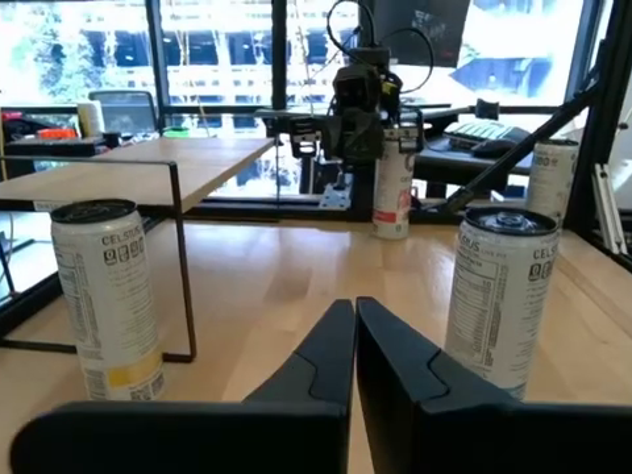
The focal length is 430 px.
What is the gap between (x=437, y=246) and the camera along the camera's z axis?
654 millimetres

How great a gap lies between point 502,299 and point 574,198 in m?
0.586

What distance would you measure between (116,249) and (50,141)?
2333mm

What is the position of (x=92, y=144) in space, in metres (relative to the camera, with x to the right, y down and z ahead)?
(-1.139, -0.473, 2.145)

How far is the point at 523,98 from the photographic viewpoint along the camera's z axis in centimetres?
338.4

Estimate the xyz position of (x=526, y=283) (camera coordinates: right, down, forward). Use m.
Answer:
(0.120, 0.027, 0.246)

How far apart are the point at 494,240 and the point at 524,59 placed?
363.9 cm

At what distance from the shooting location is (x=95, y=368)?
299mm

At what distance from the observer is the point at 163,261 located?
592 mm

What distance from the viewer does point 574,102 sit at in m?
0.672

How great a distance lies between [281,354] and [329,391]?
347 mm

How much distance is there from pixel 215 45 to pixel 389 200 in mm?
3247

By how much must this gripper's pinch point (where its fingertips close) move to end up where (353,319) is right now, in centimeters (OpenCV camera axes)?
(0.0, -0.3, -1.8)

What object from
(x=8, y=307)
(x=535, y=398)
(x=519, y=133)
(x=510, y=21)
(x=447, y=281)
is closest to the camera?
(x=535, y=398)

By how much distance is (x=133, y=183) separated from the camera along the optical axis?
396mm

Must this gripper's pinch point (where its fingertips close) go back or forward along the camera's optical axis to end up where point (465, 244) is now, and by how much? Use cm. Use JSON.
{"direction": "forward", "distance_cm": 15.1}

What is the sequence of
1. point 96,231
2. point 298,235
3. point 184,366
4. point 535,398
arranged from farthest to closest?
point 298,235 → point 184,366 → point 535,398 → point 96,231

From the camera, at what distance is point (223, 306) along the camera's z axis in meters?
0.475

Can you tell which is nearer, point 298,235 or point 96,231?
point 96,231

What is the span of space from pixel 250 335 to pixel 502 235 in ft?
0.884

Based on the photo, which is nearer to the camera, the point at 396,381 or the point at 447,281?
the point at 396,381

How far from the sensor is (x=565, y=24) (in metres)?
3.170

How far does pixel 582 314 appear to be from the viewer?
18.55 inches

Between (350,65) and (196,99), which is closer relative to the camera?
(350,65)

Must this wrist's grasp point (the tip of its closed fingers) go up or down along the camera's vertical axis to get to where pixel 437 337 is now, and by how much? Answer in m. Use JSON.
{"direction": "down", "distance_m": 0.080}

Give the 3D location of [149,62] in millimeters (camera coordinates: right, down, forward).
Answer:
(-1305, -1364, 3305)

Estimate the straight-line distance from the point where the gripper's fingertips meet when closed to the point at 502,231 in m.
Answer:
0.167
